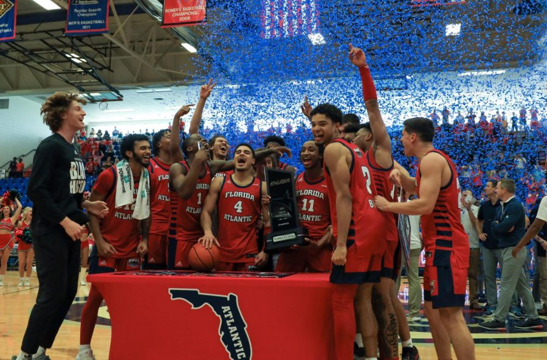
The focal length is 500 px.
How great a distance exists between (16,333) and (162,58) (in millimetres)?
12774

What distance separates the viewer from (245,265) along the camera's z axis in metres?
4.48

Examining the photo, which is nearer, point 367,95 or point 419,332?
point 367,95

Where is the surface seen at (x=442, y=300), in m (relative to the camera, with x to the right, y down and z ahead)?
(1.09, 0.77, 3.19)

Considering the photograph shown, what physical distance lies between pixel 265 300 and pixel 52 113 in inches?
84.7

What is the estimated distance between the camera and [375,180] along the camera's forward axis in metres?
3.96

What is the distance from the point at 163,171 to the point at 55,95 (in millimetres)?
1409

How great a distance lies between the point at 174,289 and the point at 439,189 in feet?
6.52

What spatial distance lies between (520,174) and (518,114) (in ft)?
4.20

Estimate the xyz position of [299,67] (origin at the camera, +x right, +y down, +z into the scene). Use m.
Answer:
(0.58, -2.51, 11.08)

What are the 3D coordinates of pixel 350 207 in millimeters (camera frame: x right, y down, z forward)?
(525, 187, 3355)

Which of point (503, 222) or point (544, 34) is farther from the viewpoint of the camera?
point (544, 34)

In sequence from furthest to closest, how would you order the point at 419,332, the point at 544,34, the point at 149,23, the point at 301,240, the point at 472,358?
the point at 149,23, the point at 544,34, the point at 419,332, the point at 301,240, the point at 472,358

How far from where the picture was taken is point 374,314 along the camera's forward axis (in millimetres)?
3730

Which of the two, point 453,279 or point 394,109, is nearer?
point 453,279

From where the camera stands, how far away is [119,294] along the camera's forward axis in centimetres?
369

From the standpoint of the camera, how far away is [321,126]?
3848 millimetres

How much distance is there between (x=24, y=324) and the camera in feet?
20.0

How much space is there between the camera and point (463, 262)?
324 cm

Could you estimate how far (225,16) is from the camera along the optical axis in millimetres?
11516

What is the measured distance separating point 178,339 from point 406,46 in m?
8.55

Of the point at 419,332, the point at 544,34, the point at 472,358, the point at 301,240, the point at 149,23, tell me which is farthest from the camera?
the point at 149,23

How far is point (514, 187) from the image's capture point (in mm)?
6477
